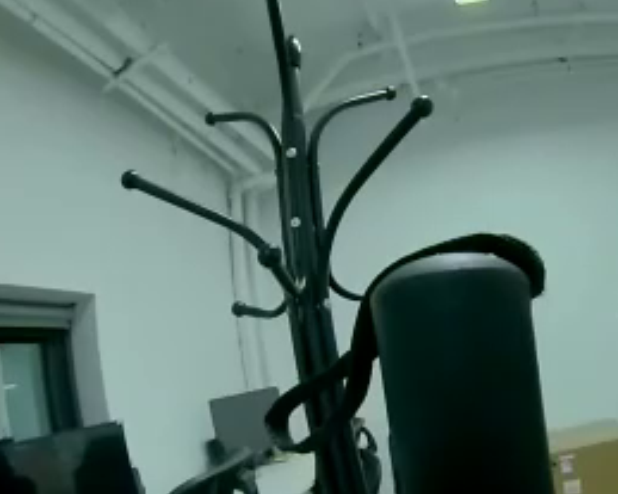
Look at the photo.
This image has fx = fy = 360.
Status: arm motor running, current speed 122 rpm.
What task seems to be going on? Possibly hanging a strap on a coat stand
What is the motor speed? 122 rpm
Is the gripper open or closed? It isn't possible to tell, as no gripper jaws are clearly visible.
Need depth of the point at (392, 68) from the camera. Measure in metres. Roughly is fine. It's about 3.0 metres away.
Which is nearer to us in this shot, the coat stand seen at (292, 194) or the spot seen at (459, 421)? Should be the spot seen at (459, 421).
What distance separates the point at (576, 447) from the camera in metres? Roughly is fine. It's about 1.4 metres away.
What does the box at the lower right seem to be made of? It seems to be made of cardboard.
